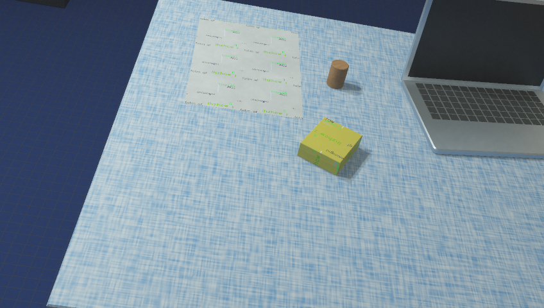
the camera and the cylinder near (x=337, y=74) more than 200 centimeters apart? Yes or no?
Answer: No
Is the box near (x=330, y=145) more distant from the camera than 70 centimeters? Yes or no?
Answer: Yes
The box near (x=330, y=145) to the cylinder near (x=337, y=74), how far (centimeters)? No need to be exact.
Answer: 21 centimeters
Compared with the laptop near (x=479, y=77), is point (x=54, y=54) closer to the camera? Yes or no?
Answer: No
